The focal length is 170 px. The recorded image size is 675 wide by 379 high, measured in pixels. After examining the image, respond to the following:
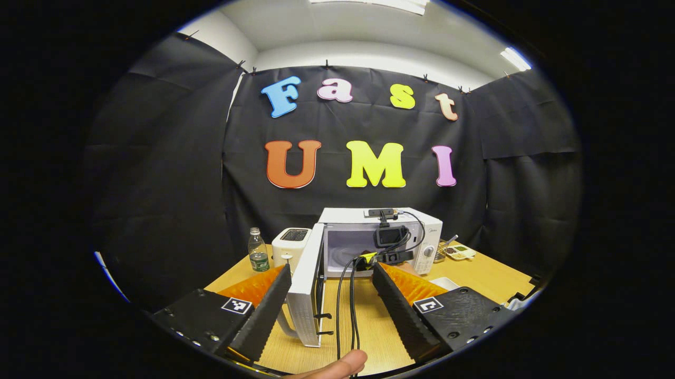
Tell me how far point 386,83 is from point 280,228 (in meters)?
1.27

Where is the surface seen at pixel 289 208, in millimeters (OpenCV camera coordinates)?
(-246, 95, 888)

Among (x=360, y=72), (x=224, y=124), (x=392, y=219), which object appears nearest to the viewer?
(x=392, y=219)

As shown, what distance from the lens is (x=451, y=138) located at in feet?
3.00

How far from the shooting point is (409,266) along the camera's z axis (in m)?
0.34

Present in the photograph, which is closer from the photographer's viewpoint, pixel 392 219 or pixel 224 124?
pixel 392 219

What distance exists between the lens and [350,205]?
0.91 meters

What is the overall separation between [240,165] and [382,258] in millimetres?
901

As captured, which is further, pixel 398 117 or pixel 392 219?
pixel 398 117

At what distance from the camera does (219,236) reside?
30.30 inches

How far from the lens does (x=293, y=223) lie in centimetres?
88.9

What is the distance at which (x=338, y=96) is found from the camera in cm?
88.8

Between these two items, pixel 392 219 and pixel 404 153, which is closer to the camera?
pixel 392 219

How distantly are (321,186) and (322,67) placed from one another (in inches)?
37.96

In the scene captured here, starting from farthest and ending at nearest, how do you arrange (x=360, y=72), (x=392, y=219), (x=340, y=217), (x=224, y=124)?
1. (x=360, y=72)
2. (x=224, y=124)
3. (x=340, y=217)
4. (x=392, y=219)

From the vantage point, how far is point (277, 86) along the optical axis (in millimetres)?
849

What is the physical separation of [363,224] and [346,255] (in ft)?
0.80

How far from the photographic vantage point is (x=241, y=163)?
85.5 cm

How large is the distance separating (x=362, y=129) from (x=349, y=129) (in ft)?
0.25

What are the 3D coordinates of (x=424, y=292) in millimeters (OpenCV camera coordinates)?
(60, 76, 82)

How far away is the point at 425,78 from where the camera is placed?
0.90 meters

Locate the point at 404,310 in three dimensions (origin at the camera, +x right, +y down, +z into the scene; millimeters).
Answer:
(41, 78, 68)

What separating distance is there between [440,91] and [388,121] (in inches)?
26.11
